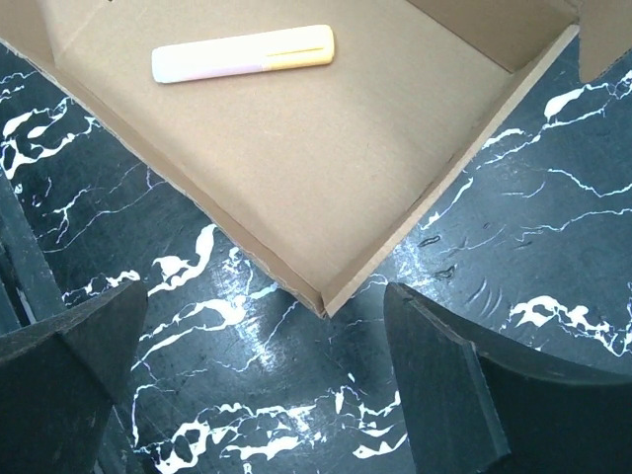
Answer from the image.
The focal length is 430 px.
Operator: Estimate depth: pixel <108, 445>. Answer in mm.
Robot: 268mm
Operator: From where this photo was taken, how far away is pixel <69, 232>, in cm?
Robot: 28.2cm
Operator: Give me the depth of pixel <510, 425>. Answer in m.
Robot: 0.071m
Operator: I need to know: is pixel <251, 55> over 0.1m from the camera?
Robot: Yes
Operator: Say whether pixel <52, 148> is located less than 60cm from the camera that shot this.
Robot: Yes
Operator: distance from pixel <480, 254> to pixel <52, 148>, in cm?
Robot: 29.3cm
